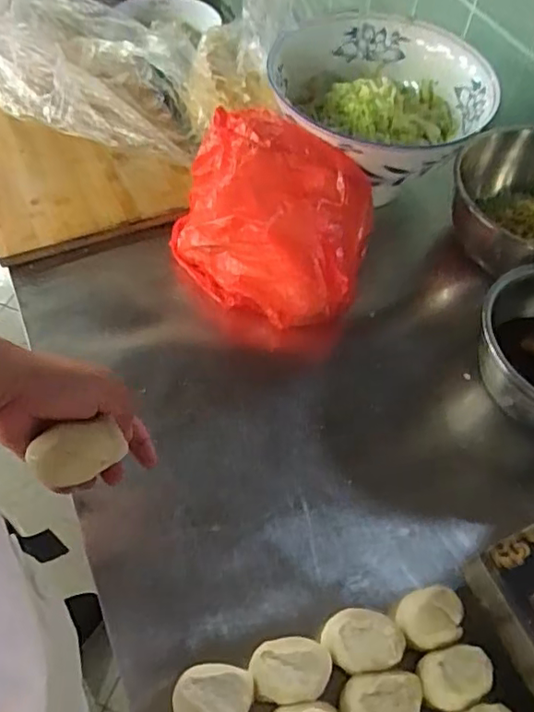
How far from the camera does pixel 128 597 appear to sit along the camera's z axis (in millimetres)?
556

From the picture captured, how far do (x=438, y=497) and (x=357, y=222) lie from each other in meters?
0.39

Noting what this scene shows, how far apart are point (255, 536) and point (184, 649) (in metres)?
0.13

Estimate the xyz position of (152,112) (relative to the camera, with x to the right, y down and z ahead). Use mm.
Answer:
(-178, -378, 913)

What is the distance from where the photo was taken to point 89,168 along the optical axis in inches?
33.45

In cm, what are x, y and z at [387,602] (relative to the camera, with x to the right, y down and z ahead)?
(11.9, 24.4, 56.9)

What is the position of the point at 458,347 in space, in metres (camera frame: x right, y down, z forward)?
(0.290, -0.012, 0.897)

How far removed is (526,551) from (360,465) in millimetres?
338

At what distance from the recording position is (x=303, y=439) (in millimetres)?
665

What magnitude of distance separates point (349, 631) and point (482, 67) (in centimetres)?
76.5

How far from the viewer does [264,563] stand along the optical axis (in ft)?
1.88

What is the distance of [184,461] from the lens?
627 millimetres

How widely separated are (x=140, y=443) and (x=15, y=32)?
692mm

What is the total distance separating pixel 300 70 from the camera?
93.2 centimetres

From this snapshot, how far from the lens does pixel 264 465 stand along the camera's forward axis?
640 millimetres

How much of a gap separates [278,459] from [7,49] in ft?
2.44

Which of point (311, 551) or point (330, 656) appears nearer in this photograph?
point (330, 656)

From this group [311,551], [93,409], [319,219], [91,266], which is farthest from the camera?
[91,266]

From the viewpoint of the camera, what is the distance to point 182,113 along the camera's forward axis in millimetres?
898

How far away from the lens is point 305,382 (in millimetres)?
711

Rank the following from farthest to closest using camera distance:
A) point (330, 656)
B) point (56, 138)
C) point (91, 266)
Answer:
point (56, 138)
point (91, 266)
point (330, 656)

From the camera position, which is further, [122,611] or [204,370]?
[204,370]
